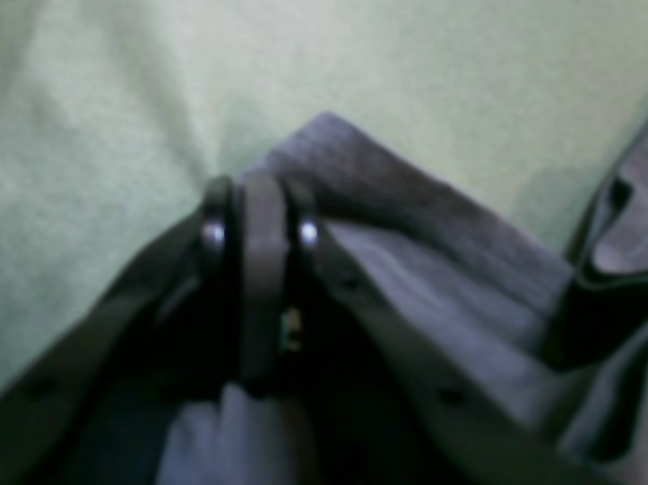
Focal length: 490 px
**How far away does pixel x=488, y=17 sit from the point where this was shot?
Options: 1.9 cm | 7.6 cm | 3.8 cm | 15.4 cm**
15.4 cm

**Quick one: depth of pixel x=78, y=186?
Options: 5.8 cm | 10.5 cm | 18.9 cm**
10.5 cm

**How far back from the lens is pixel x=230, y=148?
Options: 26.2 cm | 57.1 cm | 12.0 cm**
12.0 cm

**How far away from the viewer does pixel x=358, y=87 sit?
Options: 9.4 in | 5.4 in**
5.4 in

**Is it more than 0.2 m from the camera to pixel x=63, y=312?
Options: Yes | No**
No

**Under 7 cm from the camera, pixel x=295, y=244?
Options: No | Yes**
No

